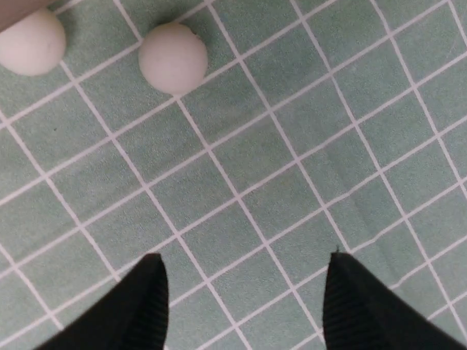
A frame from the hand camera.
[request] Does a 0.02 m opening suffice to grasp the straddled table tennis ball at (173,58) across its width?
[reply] no
